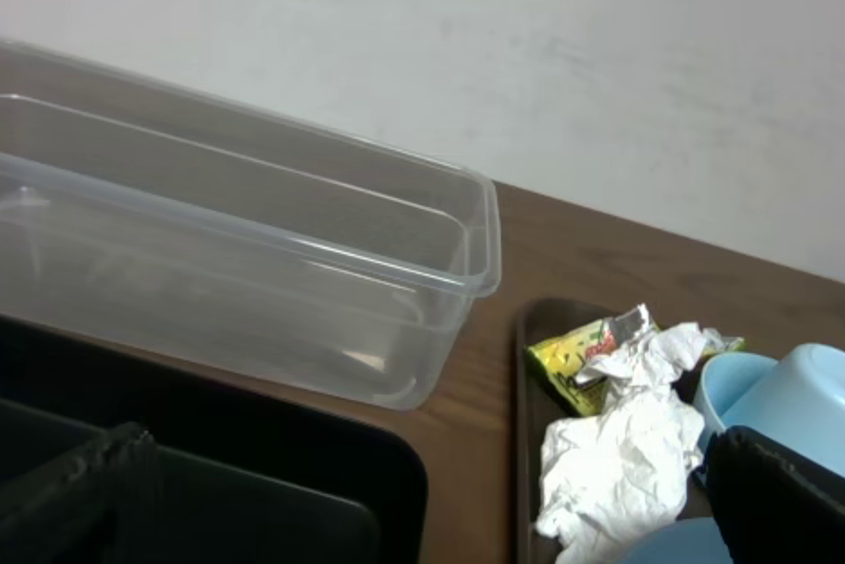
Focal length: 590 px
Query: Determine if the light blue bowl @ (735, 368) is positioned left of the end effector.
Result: no
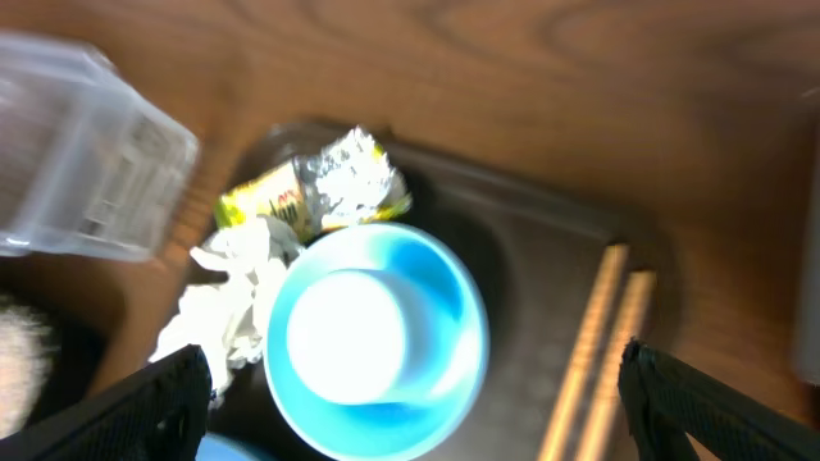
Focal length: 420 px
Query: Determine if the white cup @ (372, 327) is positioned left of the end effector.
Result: yes
